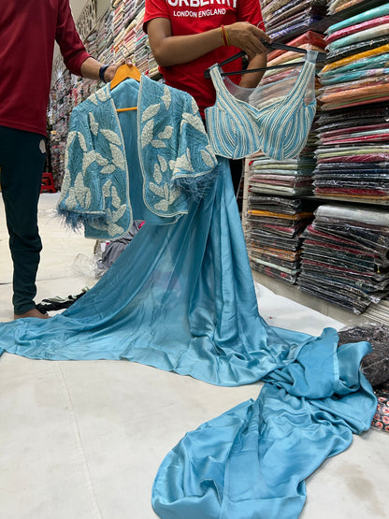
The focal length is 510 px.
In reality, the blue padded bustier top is 0.35 meters wide.
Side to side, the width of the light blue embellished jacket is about 0.54 meters.
